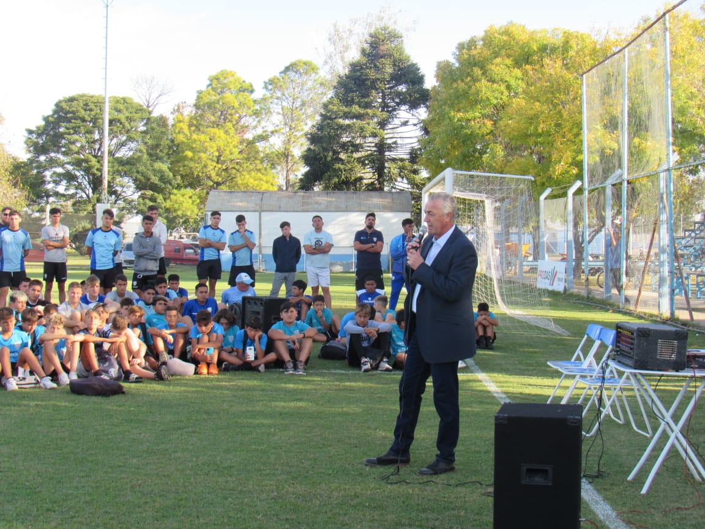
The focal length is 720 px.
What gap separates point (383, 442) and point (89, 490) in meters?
2.25

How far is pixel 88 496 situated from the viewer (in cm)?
446

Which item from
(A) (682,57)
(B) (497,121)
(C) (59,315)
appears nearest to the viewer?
(C) (59,315)

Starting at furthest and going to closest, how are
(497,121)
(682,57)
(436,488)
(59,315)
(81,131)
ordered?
(81,131)
(497,121)
(682,57)
(59,315)
(436,488)

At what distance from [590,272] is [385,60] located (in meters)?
29.0

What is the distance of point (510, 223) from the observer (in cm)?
1762

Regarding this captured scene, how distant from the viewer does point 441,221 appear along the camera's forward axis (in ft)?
16.0

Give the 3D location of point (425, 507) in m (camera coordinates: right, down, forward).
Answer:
(0.44, 1.46, 4.32)

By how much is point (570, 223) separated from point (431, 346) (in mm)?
18610

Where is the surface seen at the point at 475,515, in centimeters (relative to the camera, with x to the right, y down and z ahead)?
(72, 146, 418)

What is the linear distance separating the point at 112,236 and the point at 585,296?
1354 centimetres

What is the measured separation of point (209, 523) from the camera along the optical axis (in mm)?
4055

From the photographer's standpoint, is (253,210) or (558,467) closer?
(558,467)

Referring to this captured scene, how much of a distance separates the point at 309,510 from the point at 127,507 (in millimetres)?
1088

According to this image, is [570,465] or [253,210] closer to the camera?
[570,465]

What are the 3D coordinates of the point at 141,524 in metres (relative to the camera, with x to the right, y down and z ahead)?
(-1.19, 1.46, 4.03)

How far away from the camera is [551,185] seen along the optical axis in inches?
1112

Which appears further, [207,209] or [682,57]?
[207,209]

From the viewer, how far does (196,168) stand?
176 ft

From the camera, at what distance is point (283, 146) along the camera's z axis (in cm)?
5675

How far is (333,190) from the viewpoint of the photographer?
46656 millimetres

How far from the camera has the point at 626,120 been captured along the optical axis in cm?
1686

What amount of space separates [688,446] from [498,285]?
36.9ft
